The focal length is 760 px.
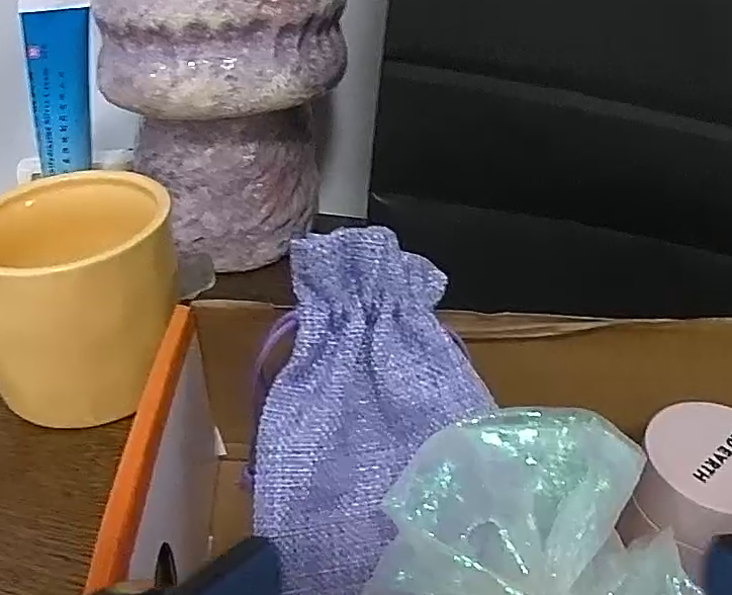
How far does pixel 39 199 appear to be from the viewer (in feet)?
1.078

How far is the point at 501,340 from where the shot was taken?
0.262m

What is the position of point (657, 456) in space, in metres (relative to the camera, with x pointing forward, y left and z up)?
(0.223, -0.092, -0.050)

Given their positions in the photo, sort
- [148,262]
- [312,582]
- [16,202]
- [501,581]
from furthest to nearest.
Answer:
1. [16,202]
2. [148,262]
3. [312,582]
4. [501,581]

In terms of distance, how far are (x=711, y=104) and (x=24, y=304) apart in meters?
0.287

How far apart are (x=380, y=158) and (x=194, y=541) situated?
0.622ft

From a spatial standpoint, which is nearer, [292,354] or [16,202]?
[292,354]

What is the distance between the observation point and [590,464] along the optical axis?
0.195m

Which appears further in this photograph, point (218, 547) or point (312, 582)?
point (218, 547)

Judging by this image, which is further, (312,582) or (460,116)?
(460,116)

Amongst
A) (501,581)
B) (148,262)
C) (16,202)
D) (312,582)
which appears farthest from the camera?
(16,202)

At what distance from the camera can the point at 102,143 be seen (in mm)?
435

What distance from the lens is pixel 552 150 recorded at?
1.047 feet

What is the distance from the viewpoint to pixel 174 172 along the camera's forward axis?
38.5 cm

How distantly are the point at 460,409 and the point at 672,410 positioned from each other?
81 mm

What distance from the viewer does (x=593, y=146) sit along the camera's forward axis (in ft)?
1.029

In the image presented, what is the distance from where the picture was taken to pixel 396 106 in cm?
32.9

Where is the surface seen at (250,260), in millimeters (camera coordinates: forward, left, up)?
(409, 63, 20)

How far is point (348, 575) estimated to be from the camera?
209 mm

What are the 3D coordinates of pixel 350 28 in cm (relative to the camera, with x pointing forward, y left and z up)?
(42.3, 1.3, 15.6)

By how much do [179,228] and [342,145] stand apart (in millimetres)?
117

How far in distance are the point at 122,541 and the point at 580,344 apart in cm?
17.0

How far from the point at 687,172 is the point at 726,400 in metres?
0.101
